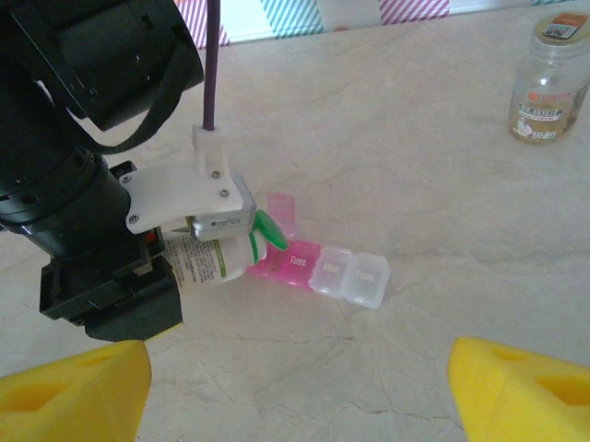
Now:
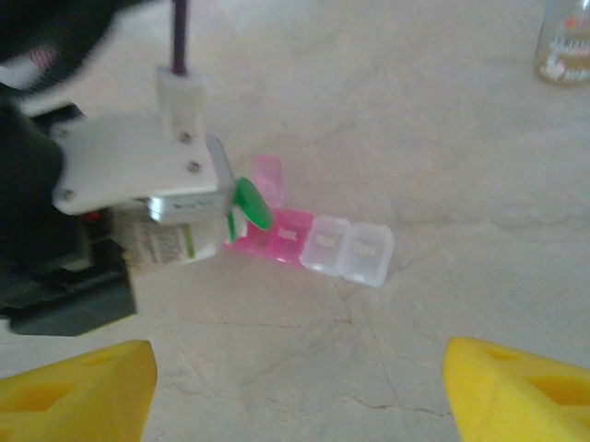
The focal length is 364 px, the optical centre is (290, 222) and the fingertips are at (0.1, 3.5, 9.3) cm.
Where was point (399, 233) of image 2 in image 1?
[394, 263]
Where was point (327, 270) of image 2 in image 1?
[332, 292]
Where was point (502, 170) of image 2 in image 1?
[481, 212]
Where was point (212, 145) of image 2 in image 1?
[236, 179]
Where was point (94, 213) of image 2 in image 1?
[152, 232]
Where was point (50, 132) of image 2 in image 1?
[118, 179]
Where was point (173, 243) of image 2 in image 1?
[209, 263]
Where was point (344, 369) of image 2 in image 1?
[345, 379]
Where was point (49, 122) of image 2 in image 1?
[116, 173]
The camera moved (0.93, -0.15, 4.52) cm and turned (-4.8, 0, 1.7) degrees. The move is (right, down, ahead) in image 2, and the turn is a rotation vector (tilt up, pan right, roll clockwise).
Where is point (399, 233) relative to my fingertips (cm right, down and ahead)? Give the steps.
Match in image 1: (394, 263)
Lens distortion: small
Corrected for the turn = (394, 263) rotated by (4.8, 0, -1.7) degrees = (394, 229)
Shift in x = 394 − 399 = -5 px, too small to triangulate
Depth ≈ 26.1 cm
Right of the camera = (x − centre x) × depth ÷ focal length = (399 − 290) × 26.1 ÷ 364 = 7.8 cm
Down from the camera = (y − centre y) × depth ÷ focal length = (233 − 222) × 26.1 ÷ 364 = 0.8 cm
Offset = (right, down, depth) − fingertips = (7.8, 0.8, 26.1) − (0.1, 3.5, 9.3) = (7.7, -2.7, 16.8) cm
Between the fingers? no
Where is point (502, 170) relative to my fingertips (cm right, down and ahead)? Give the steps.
Match in image 1: (481, 212)
Lens distortion: small
Corrected for the turn = (481, 212) rotated by (4.8, 0, -1.7) degrees = (481, 176)
Shift in x = 481 − 502 = -21 px
Pixels from centre = 481 − 290 = 191 px
Depth = (focal length × move right − pixels from centre × move ahead) ÷ shift = (364 × 0.93 − 191 × 4.52) ÷ (-21) = (338.52 − 863.32) ÷ (-21) = -524.8 ÷ (-21) = 25.0 cm
Right of the camera ≈ 14.8 cm
Down from the camera ≈ -3.6 cm
Offset = (right, down, depth) − fingertips = (14.8, -3.6, 25.0) − (0.1, 3.5, 9.3) = (14.7, -7.1, 15.7) cm
Between the fingers? no
